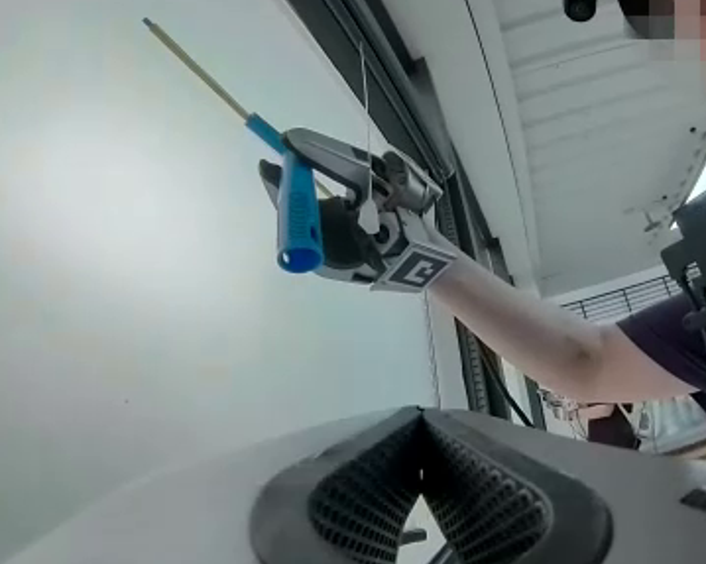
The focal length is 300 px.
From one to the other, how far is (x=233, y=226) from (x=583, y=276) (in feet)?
15.259

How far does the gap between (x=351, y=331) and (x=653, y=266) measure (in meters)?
5.487

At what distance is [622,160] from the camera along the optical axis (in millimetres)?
1652

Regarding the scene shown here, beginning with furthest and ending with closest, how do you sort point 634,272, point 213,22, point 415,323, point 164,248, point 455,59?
point 634,272, point 455,59, point 415,323, point 213,22, point 164,248

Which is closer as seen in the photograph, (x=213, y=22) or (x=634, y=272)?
(x=213, y=22)

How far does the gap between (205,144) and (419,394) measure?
480mm

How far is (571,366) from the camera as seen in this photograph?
0.802 feet

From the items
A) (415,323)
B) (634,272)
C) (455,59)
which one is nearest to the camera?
(415,323)

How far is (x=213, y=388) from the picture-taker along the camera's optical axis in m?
0.231

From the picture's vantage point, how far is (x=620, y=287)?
3.703 metres

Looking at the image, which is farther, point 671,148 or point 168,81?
point 671,148

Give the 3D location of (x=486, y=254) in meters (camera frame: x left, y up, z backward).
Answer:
(-1.090, 0.224, -2.259)

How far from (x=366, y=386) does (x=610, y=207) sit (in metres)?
3.137

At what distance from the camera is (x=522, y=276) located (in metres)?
3.071

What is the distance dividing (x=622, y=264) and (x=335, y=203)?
4.793m

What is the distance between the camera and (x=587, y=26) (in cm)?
91.1

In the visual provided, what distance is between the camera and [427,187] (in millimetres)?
277

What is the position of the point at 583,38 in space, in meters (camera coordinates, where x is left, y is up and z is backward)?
(-1.148, 1.310, -0.975)

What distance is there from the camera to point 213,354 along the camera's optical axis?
0.240 m

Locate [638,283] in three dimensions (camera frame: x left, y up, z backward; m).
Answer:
(-4.693, -0.096, -3.555)

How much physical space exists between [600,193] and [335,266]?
2.923m

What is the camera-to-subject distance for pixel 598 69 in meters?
1.104

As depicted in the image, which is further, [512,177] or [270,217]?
[512,177]
